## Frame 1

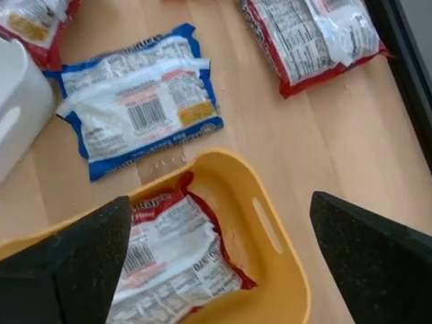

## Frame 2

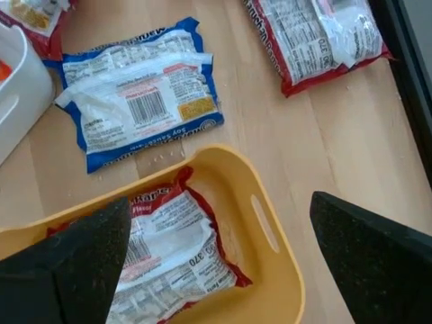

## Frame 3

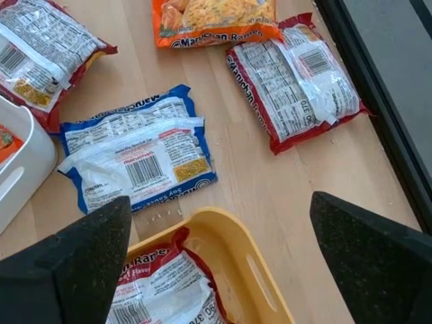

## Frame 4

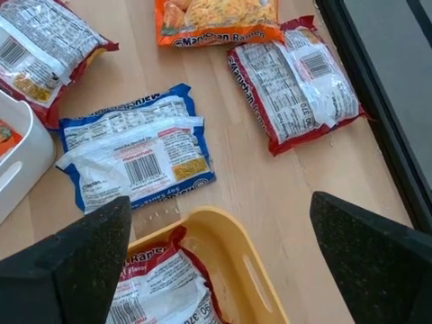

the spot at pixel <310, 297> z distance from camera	29.7 cm
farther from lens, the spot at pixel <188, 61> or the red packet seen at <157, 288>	The spot at pixel <188, 61>
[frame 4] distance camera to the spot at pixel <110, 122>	27.9 cm
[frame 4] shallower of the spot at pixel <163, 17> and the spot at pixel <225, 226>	The spot at pixel <225, 226>
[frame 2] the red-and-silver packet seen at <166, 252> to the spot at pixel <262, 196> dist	8.5 cm
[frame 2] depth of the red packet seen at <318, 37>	28.1 cm
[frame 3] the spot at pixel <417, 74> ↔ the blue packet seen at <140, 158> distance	162.9 cm
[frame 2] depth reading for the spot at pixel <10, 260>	6.1 cm
